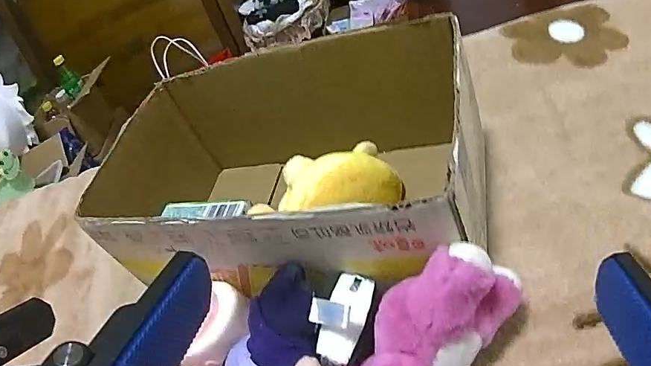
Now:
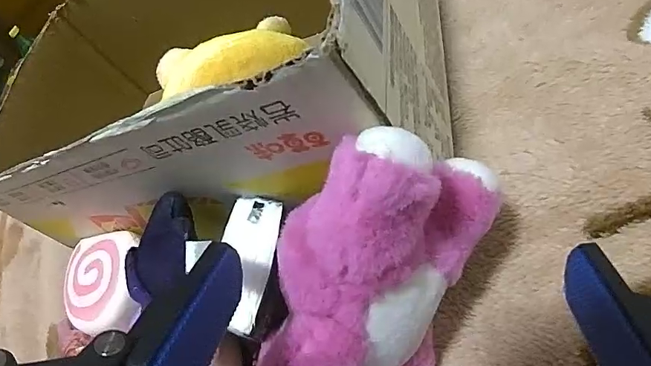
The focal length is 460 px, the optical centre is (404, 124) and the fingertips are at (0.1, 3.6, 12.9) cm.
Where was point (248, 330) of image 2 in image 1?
[346, 362]
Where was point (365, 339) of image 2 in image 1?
out of view
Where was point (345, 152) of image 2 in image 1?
[442, 255]
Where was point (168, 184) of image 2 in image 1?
[289, 255]
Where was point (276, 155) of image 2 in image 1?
[386, 250]
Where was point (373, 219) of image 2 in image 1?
[455, 295]
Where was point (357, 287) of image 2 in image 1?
[436, 336]
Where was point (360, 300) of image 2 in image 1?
[436, 345]
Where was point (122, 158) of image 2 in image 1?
[268, 233]
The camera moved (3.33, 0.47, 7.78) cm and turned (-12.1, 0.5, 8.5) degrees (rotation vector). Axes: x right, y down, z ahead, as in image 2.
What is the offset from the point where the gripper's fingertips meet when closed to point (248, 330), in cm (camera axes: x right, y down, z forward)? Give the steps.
In image 1: (346, 362)
Lens distortion: too large to triangulate
Depth by eye ≈ 12.7 cm
Right of the camera ≈ -4.9 cm
Down from the camera ≈ 6.4 cm
Offset = (right, down, depth) - fingertips = (-4.9, 6.4, 12.7) - (0.1, 3.6, 12.9) = (-5.0, 2.8, -0.2) cm
If I closed now, would that point be between the fingertips? no
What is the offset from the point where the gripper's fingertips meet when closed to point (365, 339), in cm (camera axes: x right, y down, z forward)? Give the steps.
In image 1: out of view, so can't triangulate
Depth by eye ≈ 11.5 cm
Right of the camera ≈ -1.1 cm
Down from the camera ≈ 5.8 cm
Offset = (right, down, depth) - fingertips = (-1.1, 5.8, 11.5) - (0.1, 3.6, 12.9) = (-1.2, 2.2, -1.4) cm
If I closed now, would that point be between the fingertips? maybe
